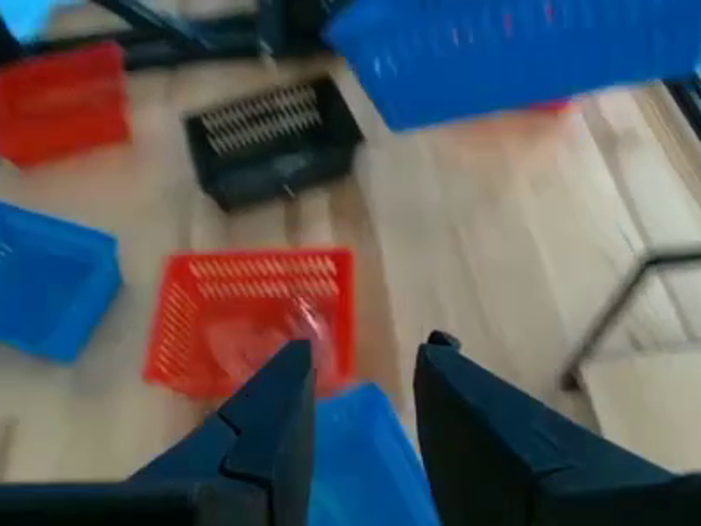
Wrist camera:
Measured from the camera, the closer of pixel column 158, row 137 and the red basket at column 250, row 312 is the red basket at column 250, row 312.
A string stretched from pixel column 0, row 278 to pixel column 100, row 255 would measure 11 centimeters.
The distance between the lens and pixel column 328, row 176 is 55 centimeters.
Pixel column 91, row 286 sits 45 centimeters from the camera.
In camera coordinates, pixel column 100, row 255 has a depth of 49 centimeters.
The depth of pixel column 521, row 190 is 55 centimeters.
